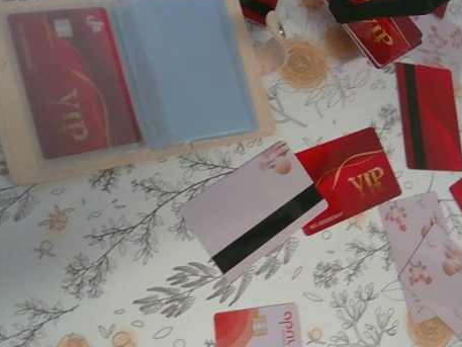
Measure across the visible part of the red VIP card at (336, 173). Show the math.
Actual size ≈ 5.4 cm
Edges: (325, 144), (354, 216)
Apparent size = √((354 - 325)² + (216 - 144)²) = 78 px
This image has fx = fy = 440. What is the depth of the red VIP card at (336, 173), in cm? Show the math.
Distance = focal length · actual size / apparent size = 440 · 5.4 / 78 = 30.5 cm
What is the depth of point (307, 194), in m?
0.290
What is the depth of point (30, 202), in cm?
23.6
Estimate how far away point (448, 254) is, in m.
0.319
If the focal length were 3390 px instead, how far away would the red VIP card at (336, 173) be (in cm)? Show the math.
Distance = focal length · actual size / apparent size = 3390 · 5.4 / 78 = 234.7 cm
